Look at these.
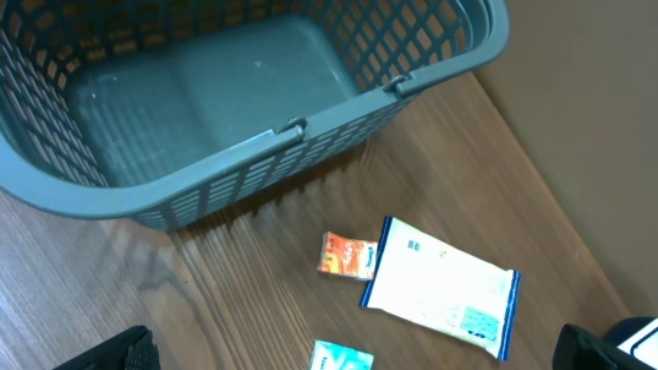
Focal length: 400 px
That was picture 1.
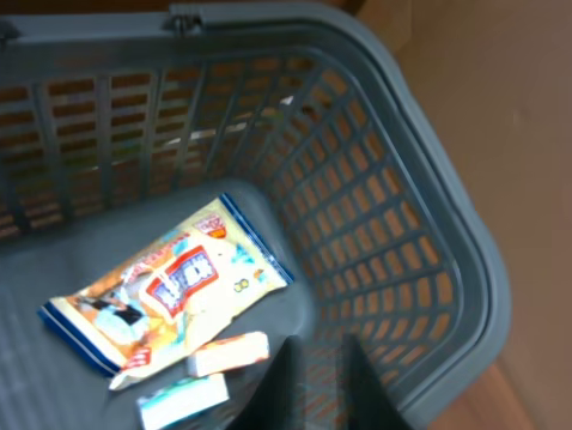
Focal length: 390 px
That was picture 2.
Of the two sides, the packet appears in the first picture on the right.
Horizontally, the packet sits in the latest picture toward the left.
